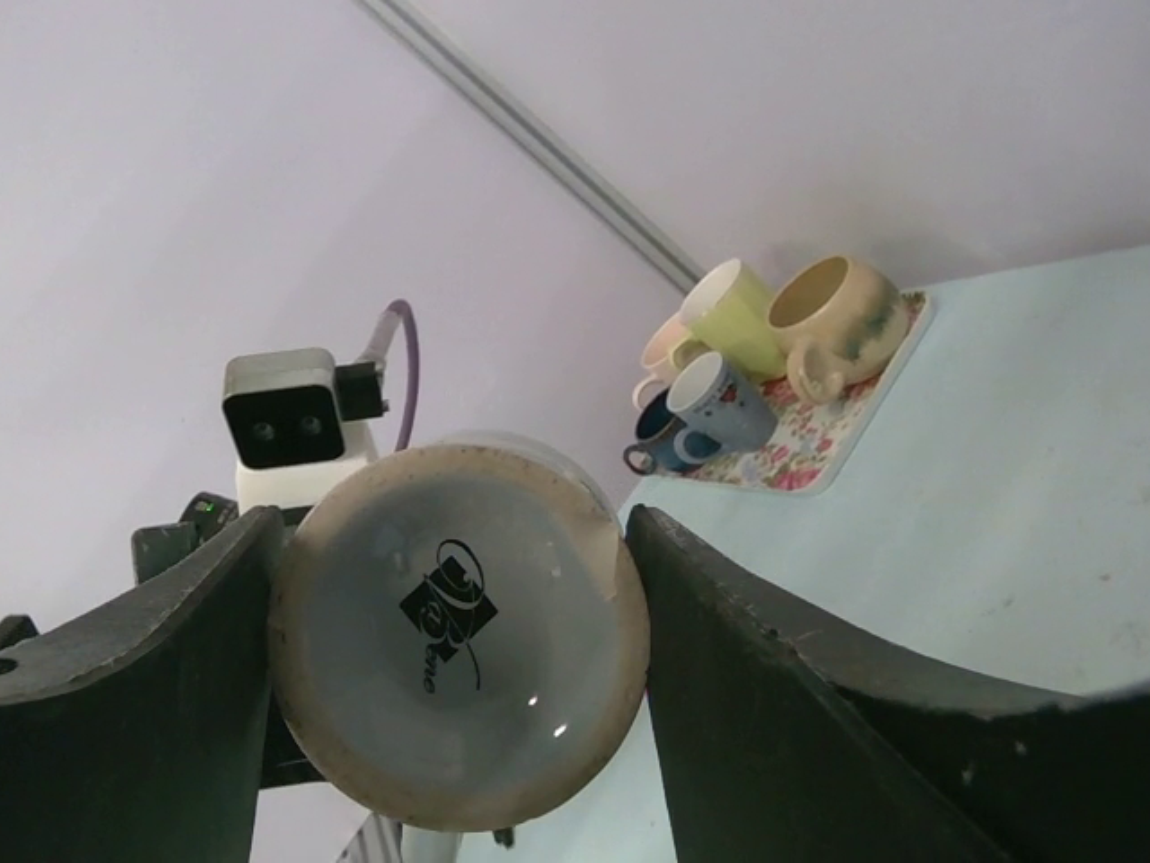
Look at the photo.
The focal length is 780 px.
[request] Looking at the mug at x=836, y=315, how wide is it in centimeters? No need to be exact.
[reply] approx. 10 centimeters
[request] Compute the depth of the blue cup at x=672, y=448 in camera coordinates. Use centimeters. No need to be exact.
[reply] approx. 78 centimeters
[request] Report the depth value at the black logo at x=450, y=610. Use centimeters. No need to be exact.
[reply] approx. 12 centimeters
